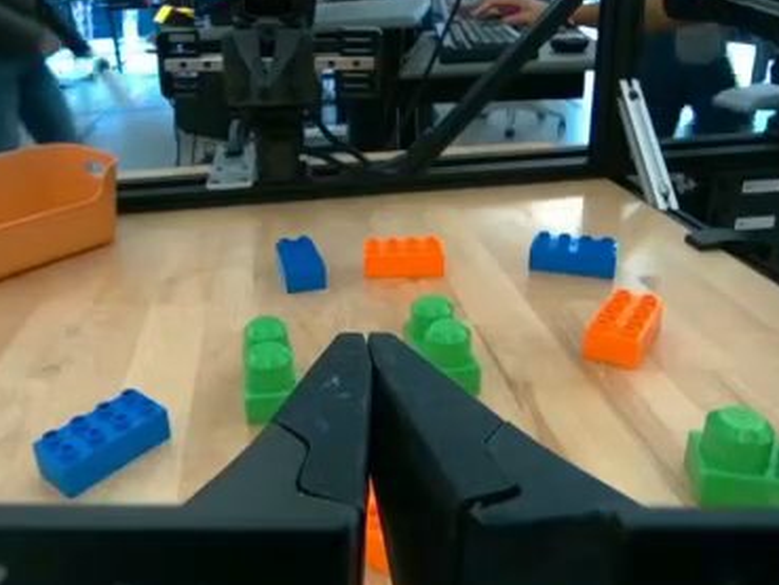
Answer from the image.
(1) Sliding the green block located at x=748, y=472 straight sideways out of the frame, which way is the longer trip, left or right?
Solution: left
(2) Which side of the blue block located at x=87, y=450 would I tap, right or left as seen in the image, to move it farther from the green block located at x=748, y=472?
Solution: right
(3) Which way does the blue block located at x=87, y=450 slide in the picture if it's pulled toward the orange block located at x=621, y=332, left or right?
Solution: right
